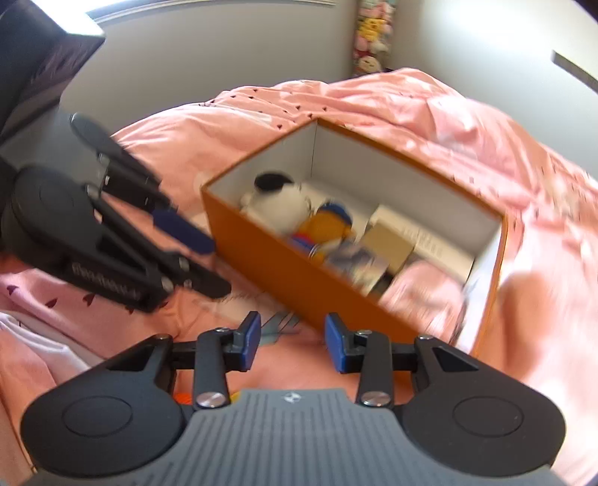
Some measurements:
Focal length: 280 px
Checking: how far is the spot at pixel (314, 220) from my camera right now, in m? 0.339 m
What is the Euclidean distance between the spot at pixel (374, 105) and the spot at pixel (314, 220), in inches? 18.7 in
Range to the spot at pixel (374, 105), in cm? 62.2 cm
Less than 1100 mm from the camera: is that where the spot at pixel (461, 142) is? yes
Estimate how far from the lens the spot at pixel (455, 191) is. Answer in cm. 33.0 cm
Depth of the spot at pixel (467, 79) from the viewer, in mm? 1277 mm
